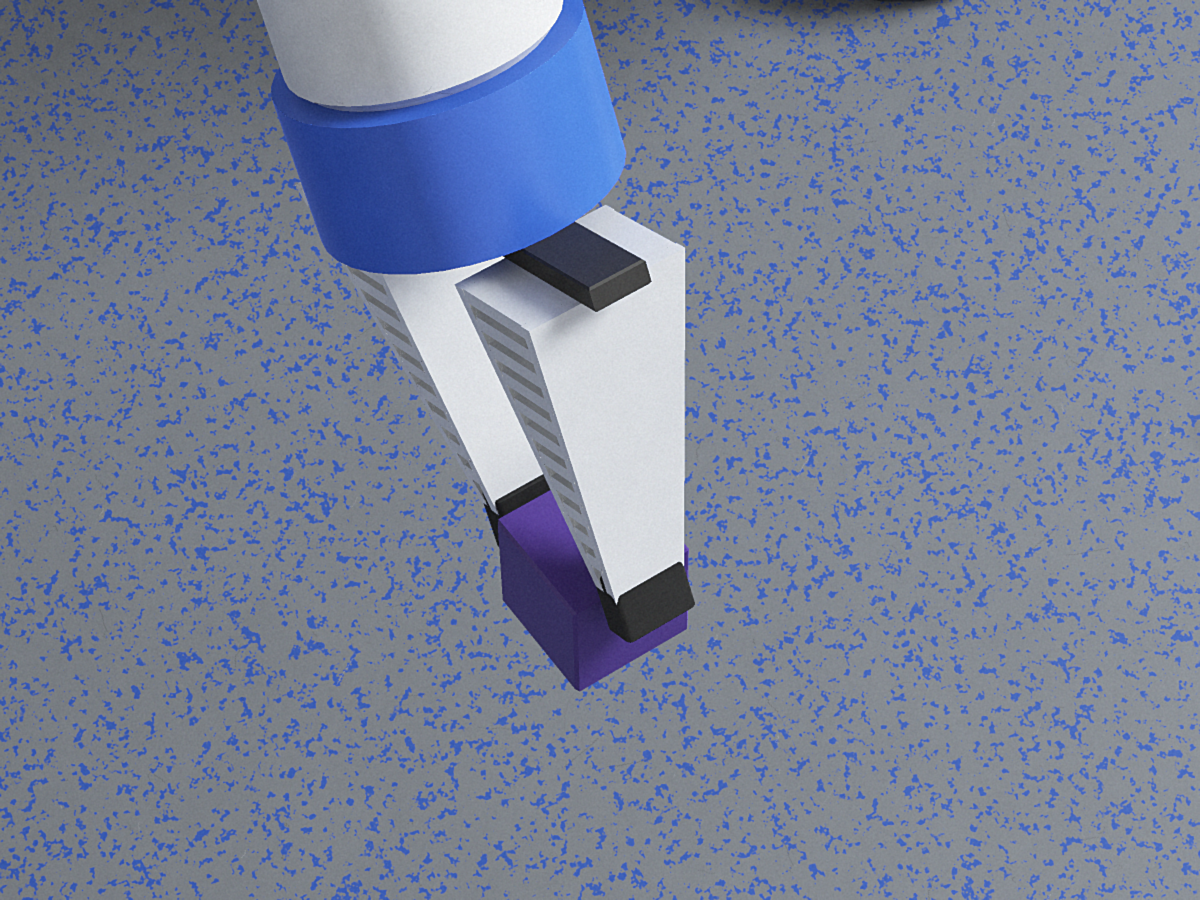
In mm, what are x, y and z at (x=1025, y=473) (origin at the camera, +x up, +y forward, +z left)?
(-7, 994, -130)

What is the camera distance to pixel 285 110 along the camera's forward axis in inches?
27.08

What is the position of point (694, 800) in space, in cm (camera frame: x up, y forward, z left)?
(-10.3, 95.7, -2.8)

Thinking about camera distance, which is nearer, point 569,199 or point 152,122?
point 569,199

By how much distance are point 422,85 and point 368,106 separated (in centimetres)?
1.3

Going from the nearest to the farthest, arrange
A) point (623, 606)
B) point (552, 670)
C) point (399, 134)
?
point (399, 134)
point (623, 606)
point (552, 670)

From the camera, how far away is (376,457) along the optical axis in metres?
1.000

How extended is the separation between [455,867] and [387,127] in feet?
1.113

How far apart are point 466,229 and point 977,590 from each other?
0.343 m

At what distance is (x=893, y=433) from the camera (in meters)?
1.000

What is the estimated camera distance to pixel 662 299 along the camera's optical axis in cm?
68.5

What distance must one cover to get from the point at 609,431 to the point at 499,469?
0.256 ft

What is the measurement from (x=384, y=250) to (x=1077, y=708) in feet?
1.168

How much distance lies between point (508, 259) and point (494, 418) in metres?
0.079

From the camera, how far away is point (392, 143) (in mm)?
671

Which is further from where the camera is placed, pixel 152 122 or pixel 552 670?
pixel 152 122

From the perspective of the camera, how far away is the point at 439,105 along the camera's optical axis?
2.197 feet

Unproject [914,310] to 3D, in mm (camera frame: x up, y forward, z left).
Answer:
(44, 1016, -98)

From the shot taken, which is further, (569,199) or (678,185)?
(678,185)

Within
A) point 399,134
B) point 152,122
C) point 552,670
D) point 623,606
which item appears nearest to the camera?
point 399,134

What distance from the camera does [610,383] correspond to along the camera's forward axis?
69.0 cm

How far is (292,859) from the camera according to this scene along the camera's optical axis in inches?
37.51

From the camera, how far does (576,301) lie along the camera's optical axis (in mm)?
672
